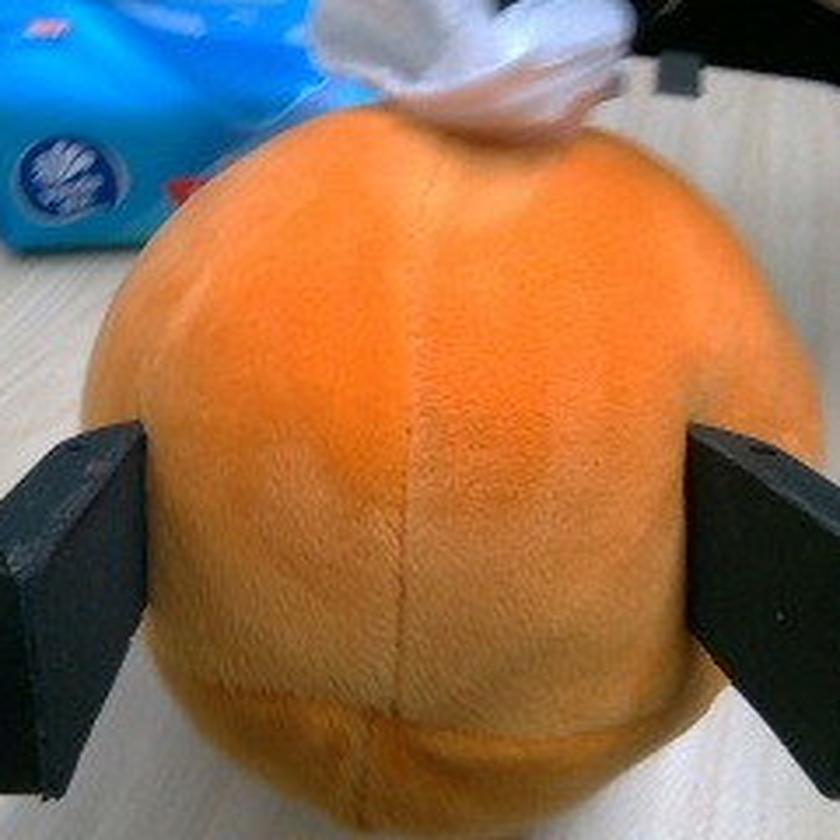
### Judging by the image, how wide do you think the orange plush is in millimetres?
91

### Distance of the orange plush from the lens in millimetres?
77

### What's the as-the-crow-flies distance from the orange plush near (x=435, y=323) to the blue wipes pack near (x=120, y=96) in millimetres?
195

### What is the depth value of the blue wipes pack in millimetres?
232

